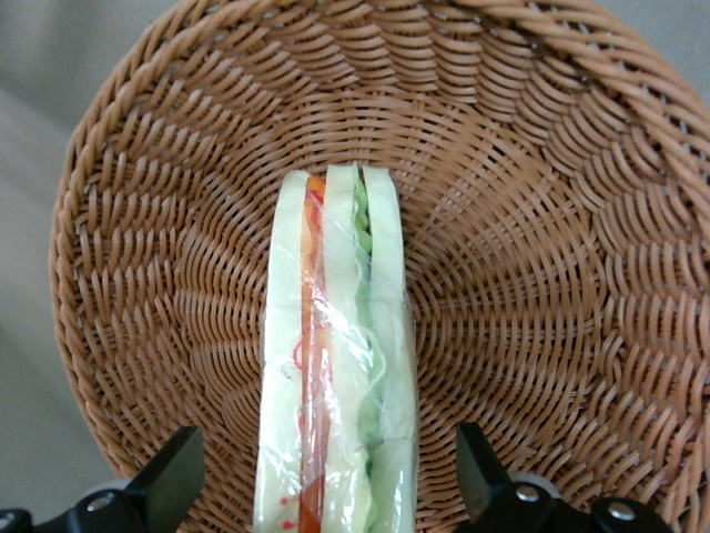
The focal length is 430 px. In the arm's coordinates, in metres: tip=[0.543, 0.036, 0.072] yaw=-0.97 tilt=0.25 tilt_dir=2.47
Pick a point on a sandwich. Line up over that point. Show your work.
Sandwich: pixel (338, 368)
Going straight down, the gripper lands at: (326, 410)
Gap right in the picture ≈ 0.013 m
Gap up in the picture ≈ 0.031 m
Picture right, in the arm's axes = (cos(yaw), sin(yaw)) = (cos(-0.97), sin(-0.97)) = (0.565, -0.825)
Picture up, in the arm's axes = (-sin(yaw), cos(yaw)) = (0.825, 0.565)
Move = gap right × picture right + gap up × picture up = 0.013 × (0.565, -0.825) + 0.031 × (0.825, 0.565) = (0.033, 0.007) m
Target = tip + move = (0.543, 0.036) + (0.033, 0.007) = (0.576, 0.043) m
Distance to move = √(0.033² + 0.007²) = 0.034 m
Lined up already (within 0.02 m)? 0.034 ≥ 0.02, so no
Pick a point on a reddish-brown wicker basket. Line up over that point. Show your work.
Reddish-brown wicker basket: pixel (533, 222)
Going straight down, the gripper lands at: (326, 410)
Gap right in the picture ≈ 0.078 m
Gap up in the picture ≈ 0.065 m
Picture right, in the arm's axes = (cos(yaw), sin(yaw)) = (cos(-0.97), sin(-0.97)) = (0.565, -0.825)
Picture up, in the arm's axes = (-sin(yaw), cos(yaw)) = (0.825, 0.565)
Move = gap right × picture right + gap up × picture up = 0.078 × (0.565, -0.825) + 0.065 × (0.825, 0.565) = (0.098, -0.028) m
Target = tip + move = (0.543, 0.036) + (0.098, -0.028) = (0.641, 0.008) m
Distance to move = √(0.098² + (-0.028)²) = 0.102 m
Lined up already (within 0.02 m)? 0.102 ≥ 0.02, so no
